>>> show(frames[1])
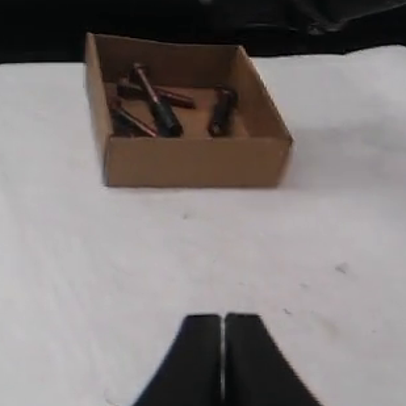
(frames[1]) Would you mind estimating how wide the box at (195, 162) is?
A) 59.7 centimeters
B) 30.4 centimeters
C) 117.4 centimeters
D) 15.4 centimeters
D) 15.4 centimeters
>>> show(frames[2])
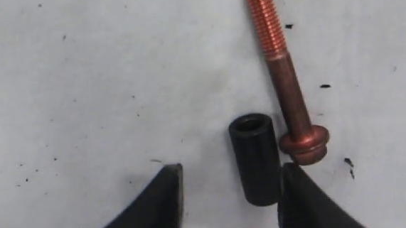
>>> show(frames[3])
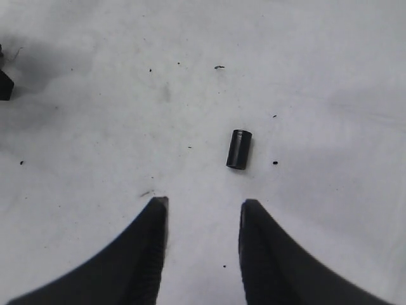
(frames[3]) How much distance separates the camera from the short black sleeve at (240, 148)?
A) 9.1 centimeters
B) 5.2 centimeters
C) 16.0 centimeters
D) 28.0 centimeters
D) 28.0 centimeters
